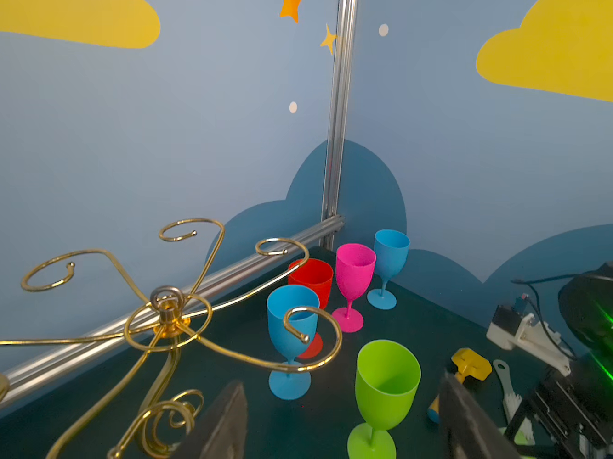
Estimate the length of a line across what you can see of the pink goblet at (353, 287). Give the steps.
Actual size ≈ 18.2 cm
Edges: (351, 332), (356, 244)
Size in the image = √((356 - 351)² + (332 - 244)²) = 88 px
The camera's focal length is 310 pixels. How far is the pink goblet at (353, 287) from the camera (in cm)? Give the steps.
Distance from the camera = focal length × actual size / size in the image = 310 × 18.2 / 88 = 64.1 cm
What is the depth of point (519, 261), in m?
0.70
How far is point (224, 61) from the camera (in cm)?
55.9
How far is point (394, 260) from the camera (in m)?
0.70
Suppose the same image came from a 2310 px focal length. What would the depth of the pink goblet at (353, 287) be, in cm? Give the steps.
Distance from the camera = focal length × actual size / size in the image = 2310 × 18.2 / 88 = 477.8 cm
